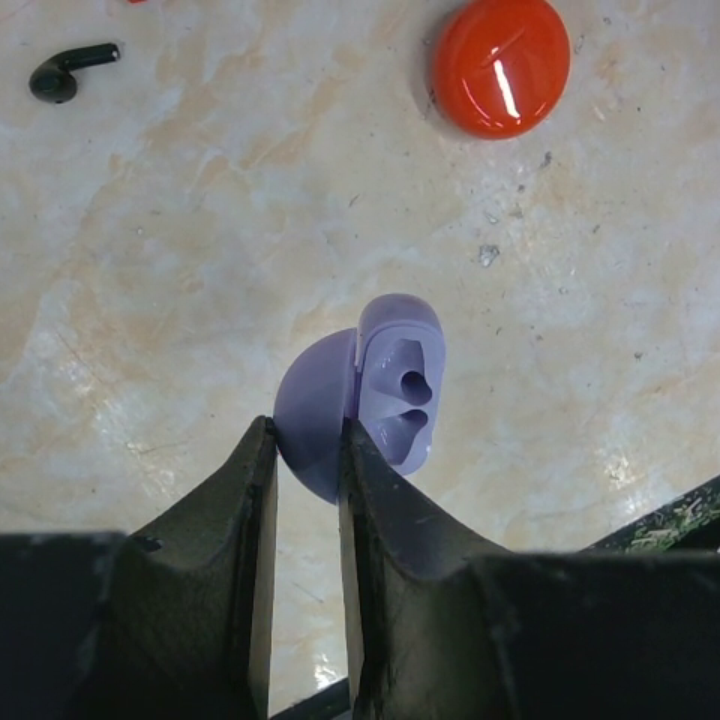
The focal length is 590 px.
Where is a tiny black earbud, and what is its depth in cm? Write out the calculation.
Pixel: (51, 81)
Edges: (37, 97), (99, 45)
Size in the image = √((99 − 37)² + (97 − 45)²) = 81 px
Real size ≈ 2.8 cm
Distance = focal length × real size / size in the image = 590 × 2.8 / 81 = 20.4 cm
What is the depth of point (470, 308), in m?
0.25
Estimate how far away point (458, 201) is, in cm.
23.6
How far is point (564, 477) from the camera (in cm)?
28.4
